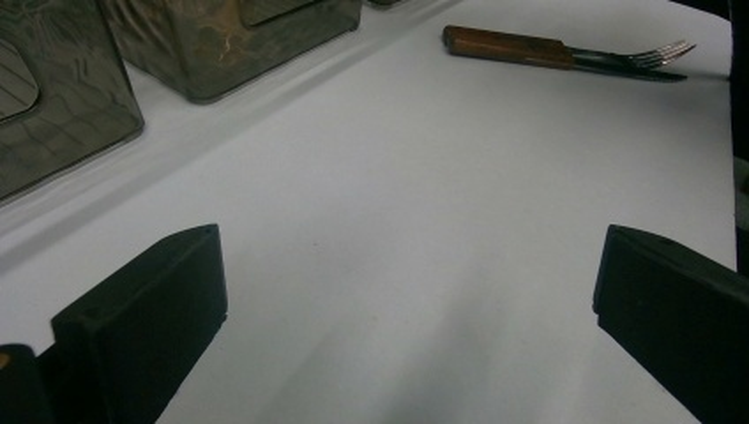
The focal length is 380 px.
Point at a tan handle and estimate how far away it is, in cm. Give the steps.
Location: (477, 43)
Opposite edges: (444, 38), (570, 56)
Size in pixels = √((570 - 444)² + (56 - 38)²) = 127 px
Physical size ≈ 9.9 cm
Distance = focal length × physical size / size in pixels = 380 × 9.9 / 127 = 29.6 cm
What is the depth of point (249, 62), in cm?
21.7
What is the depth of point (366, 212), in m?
0.178
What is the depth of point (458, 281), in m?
0.161
